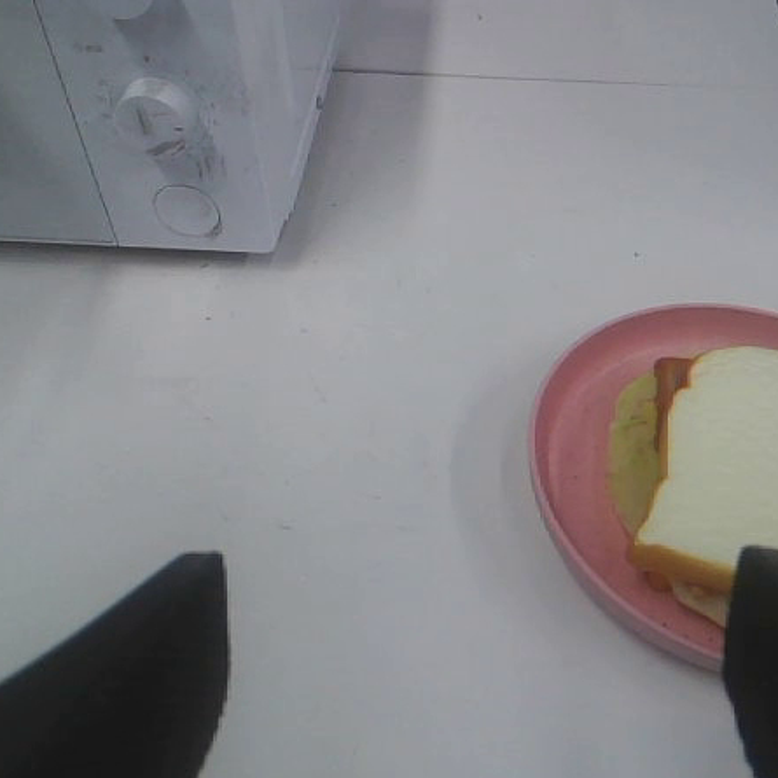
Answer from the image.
The along-axis distance from the fingertips to the sandwich works out to 242 millimeters.
